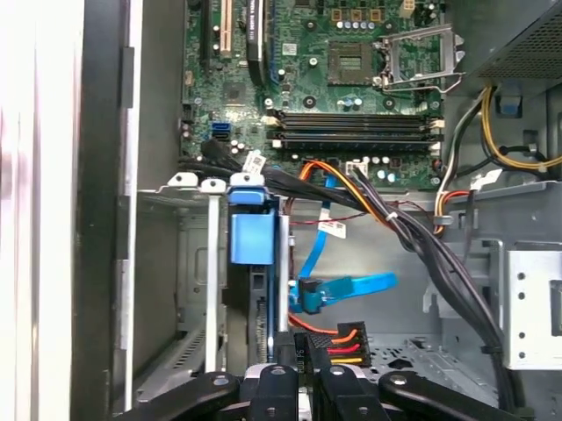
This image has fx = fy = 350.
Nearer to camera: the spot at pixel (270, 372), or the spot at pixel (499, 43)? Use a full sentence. The spot at pixel (270, 372) and the spot at pixel (499, 43) differ in depth, and the closer of them is the spot at pixel (270, 372).
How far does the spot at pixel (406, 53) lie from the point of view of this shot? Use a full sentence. The distance from the camera to the spot at pixel (406, 53) is 33 centimeters.
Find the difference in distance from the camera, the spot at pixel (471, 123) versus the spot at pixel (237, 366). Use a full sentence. The range offset of the spot at pixel (471, 123) beyond the spot at pixel (237, 366) is 15 centimeters.
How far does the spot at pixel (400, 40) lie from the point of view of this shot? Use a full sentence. The spot at pixel (400, 40) appears at a camera distance of 33 centimeters.
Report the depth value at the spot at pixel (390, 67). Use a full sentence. The spot at pixel (390, 67) has a depth from the camera of 32 centimeters.
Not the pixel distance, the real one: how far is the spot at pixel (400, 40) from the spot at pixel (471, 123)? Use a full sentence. The spot at pixel (400, 40) and the spot at pixel (471, 123) sit about 10 centimeters from each other.
